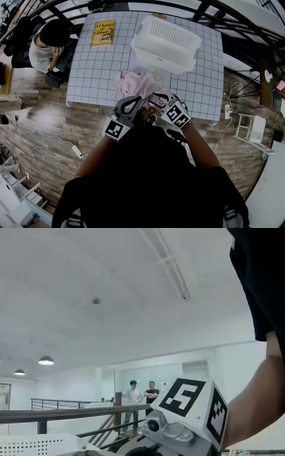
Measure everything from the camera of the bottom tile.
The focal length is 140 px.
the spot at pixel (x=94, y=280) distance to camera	310.0 cm
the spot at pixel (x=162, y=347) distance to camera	378.6 cm
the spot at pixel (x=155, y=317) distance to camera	404.1 cm
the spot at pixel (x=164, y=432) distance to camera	17.8 cm
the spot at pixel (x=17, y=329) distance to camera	367.5 cm
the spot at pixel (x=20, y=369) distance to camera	459.8 cm
